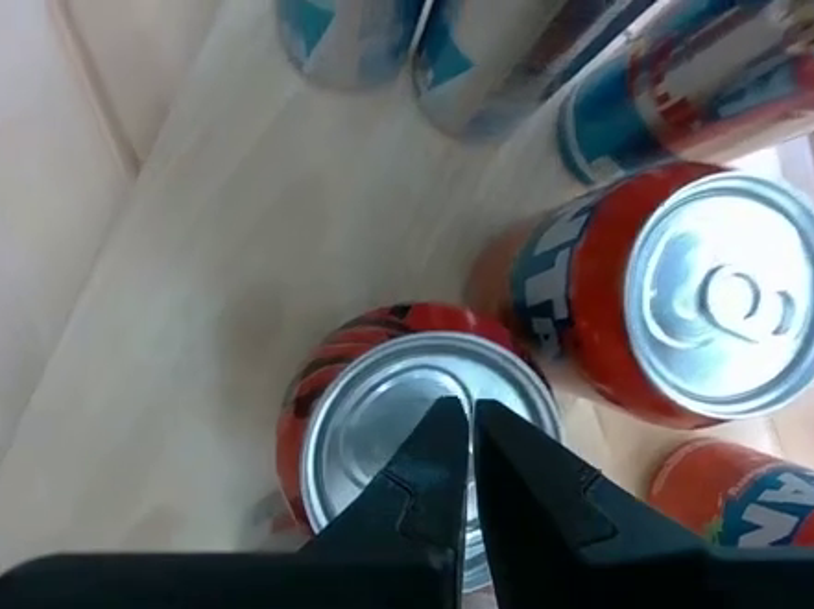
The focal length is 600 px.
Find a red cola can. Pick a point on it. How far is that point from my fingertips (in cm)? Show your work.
Where the fingertips would meet: pixel (481, 429), depth ≈ 10.9 cm
Red cola can: pixel (663, 286), depth ≈ 13.0 cm
Ahead = object depth - fingertip depth = 13.0 - 10.9 = 2.1 cm
Right of the fingertips ≈ 4.2 cm
Down from the fingertips ≈ -2.7 cm
Straight-line distance = √(ahead² + right² + down²) = √(2.1² + 4.2² + (-2.7)²) = 5.4 cm
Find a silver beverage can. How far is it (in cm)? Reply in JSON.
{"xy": [344, 35], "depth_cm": 18.6}
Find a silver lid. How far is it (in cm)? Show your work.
Pixel: (733, 275)
Edge pixels: (733, 174), (733, 417)
Size in pixels = 417 - 174 = 243 px
True size ≈ 5.4 cm
Distance from the camera = focal length × true size / size in pixels = 600 × 5.4 / 243 = 13.3 cm
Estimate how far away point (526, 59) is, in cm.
16.8
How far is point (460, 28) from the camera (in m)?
0.17
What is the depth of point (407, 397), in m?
0.12
